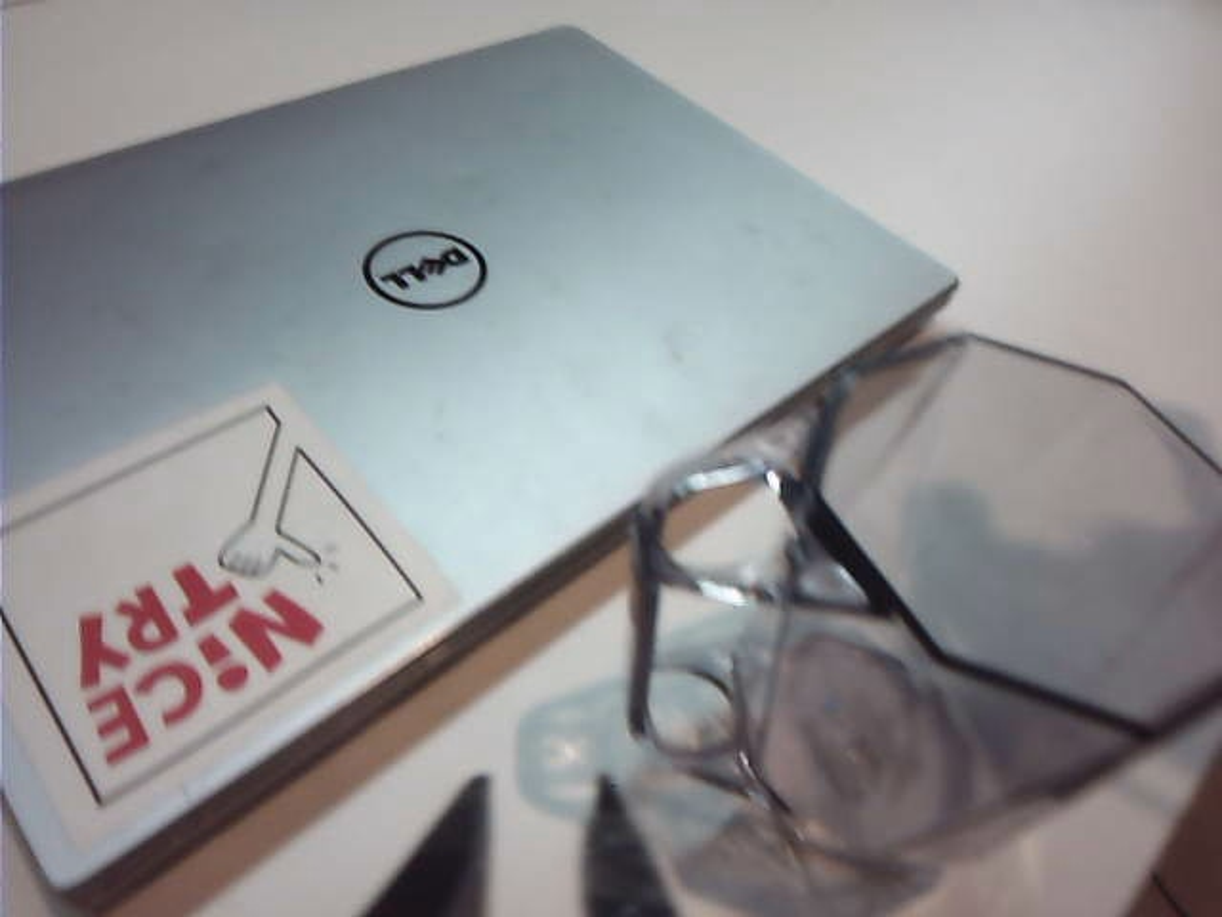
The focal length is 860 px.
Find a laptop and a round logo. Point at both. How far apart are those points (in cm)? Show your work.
Laptop: pixel (358, 352), depth ≈ 26.3 cm
Round logo: pixel (422, 268), depth ≈ 29.1 cm
Offset across the image ≈ 3.4 cm
Depth offset = 29.1 - 26.3 = 2.8 cm
Distance = sqrt(offset across the image^2 + depth offset^2) = sqrt(3.4^2 + 2.8^2) = 4.4 cm
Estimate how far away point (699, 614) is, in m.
0.24
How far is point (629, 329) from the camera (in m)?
0.29
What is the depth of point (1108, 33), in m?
0.55
